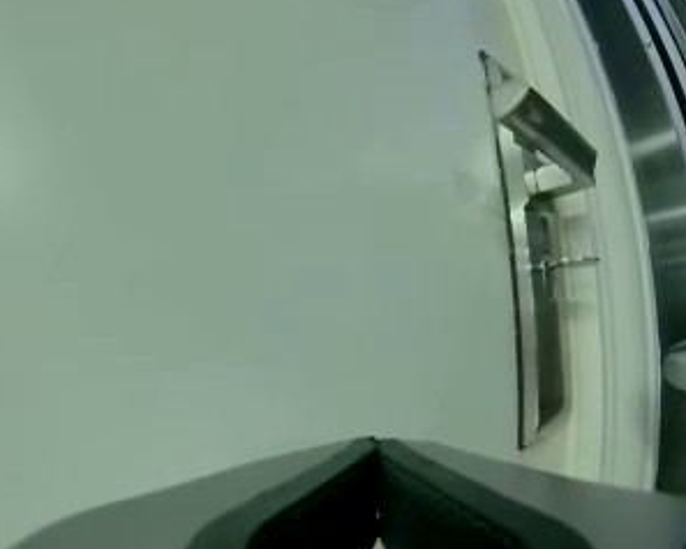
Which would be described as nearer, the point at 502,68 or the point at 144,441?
the point at 144,441

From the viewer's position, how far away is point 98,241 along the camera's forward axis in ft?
0.371

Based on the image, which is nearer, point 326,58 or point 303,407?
point 303,407

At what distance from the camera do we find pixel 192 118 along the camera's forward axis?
13.5cm

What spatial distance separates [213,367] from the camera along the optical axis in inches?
5.09

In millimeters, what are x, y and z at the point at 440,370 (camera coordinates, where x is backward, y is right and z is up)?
(-190, 54, -55)

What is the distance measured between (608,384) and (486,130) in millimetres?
251

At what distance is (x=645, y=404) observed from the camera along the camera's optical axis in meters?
0.268

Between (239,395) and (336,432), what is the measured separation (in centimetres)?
4.8

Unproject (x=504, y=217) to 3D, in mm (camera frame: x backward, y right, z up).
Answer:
(-245, 123, 43)

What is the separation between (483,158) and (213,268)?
209mm

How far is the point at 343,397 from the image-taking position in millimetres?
156

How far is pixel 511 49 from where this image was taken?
310mm

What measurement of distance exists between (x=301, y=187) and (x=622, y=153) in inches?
15.09

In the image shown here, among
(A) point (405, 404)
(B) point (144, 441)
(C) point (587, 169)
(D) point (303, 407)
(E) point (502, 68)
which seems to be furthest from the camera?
(E) point (502, 68)

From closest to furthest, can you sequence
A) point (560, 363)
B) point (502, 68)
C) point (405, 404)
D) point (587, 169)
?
point (405, 404) < point (587, 169) < point (560, 363) < point (502, 68)

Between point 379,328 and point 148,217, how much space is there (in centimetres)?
11.4

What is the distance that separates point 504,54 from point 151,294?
377mm

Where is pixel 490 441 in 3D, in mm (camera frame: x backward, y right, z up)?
(-206, 96, -112)

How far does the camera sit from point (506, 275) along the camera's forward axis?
237mm

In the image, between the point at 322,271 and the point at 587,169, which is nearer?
the point at 322,271

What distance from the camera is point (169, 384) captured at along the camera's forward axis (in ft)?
0.395

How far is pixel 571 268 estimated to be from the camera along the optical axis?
0.907ft
